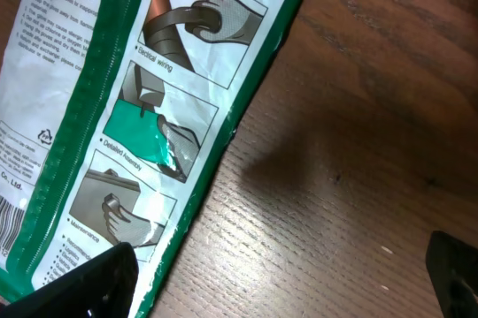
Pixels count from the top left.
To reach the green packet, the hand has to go left.
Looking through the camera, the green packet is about thirteen centimetres away.
